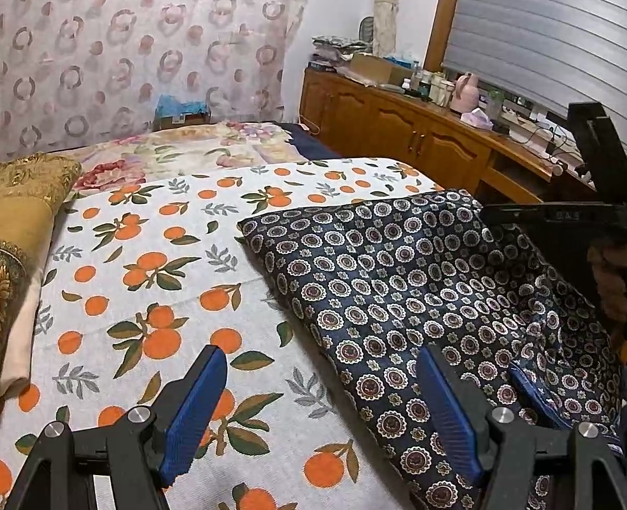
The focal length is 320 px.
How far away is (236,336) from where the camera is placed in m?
0.198

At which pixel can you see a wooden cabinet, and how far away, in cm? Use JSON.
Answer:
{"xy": [412, 135], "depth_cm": 143.8}

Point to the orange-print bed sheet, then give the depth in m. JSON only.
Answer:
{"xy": [162, 285], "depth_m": 0.219}

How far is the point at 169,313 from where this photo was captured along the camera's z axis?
7.92 inches

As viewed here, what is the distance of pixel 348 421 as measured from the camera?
0.540 feet

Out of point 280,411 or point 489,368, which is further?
point 489,368

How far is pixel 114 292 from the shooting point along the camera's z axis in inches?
8.06

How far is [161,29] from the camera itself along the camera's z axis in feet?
4.442

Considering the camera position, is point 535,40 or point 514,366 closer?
point 514,366

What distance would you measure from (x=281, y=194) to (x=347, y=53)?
1.887m

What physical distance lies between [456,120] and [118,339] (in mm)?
1466

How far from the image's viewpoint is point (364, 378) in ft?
0.550

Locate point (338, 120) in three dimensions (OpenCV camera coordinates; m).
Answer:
(0.151, -0.827, 1.860)

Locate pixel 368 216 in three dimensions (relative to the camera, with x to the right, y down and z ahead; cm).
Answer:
(4.6, -3.3, 26.9)

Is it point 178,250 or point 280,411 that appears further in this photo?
point 178,250

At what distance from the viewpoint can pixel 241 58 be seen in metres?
1.726

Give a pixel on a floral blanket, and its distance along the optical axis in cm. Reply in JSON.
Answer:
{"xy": [183, 155], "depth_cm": 103.8}

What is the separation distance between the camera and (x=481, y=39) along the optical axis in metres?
1.320

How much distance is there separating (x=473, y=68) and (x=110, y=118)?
2.113 metres

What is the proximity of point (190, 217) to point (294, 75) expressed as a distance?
6.803 ft
